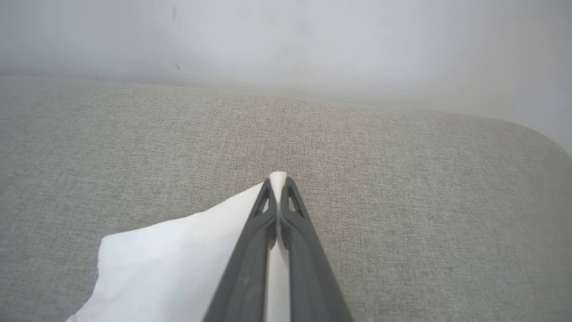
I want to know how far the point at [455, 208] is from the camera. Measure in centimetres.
14.9 centimetres.

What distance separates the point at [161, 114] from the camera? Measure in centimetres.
18.8 centimetres.

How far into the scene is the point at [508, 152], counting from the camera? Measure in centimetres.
18.1 centimetres.

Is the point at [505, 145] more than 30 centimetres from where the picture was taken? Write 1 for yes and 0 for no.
0

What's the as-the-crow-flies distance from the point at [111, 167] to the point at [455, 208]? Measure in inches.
9.8 inches.

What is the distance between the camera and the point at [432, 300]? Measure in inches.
4.8 inches.

